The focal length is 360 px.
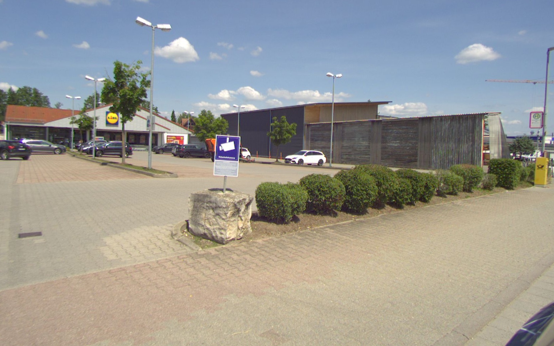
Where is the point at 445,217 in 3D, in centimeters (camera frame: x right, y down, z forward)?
(359, 90, 803)

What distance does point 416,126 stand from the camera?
35899 millimetres

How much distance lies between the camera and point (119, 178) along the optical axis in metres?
12.4

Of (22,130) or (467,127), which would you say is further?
(22,130)

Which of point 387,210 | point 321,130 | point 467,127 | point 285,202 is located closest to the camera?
point 285,202

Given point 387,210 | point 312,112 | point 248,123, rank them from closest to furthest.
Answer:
point 387,210
point 312,112
point 248,123

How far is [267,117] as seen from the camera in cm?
5507

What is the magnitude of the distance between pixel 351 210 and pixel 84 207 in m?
5.64

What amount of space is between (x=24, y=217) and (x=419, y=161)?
35.0 metres

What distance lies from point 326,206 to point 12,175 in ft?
42.3

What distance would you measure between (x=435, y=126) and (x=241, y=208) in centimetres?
3127

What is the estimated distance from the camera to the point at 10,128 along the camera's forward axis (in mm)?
46962

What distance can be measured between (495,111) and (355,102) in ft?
69.8

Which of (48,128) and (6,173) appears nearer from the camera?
(6,173)

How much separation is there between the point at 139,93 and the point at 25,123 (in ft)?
135

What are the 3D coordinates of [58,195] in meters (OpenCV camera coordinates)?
(-5.39, 0.55, 8.38)

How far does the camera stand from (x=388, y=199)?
8.50 meters

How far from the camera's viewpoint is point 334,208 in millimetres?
7345

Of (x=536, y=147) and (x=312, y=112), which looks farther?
(x=536, y=147)

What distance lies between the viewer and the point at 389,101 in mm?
55678

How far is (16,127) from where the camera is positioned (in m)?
49.0

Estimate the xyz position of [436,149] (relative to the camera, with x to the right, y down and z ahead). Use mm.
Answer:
(14735, -2154, 34505)

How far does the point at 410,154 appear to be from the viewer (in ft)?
120
